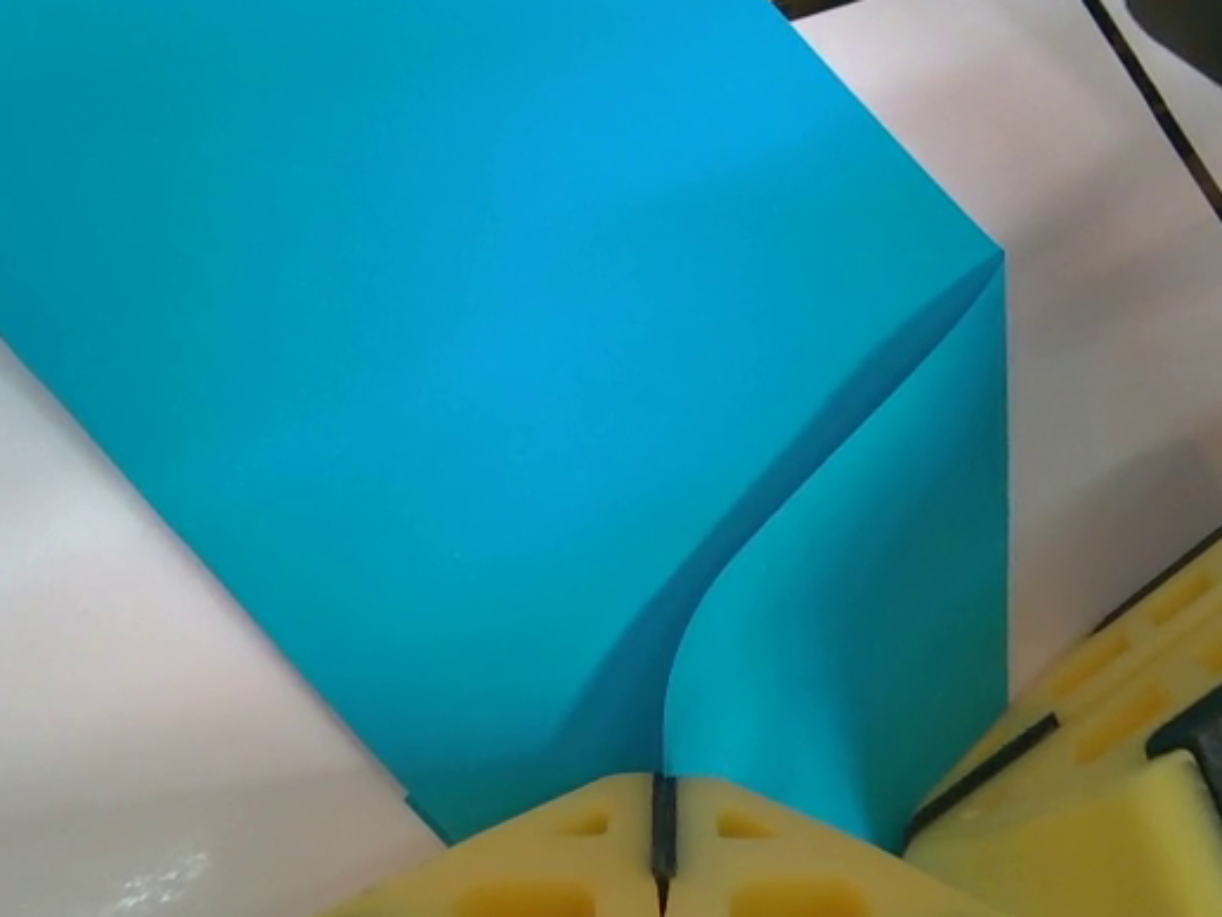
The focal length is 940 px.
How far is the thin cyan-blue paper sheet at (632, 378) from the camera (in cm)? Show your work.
Real size ≈ 11.2 cm
Edges: (41, 378), (1003, 378)
Size in the image = 1003 - 41 = 962 px
Distance from the camera = focal length * real size / size in the image = 940 * 11.2 / 962 = 10.9 cm
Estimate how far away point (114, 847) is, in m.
0.083
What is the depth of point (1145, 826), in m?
0.070
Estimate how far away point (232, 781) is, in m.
0.087
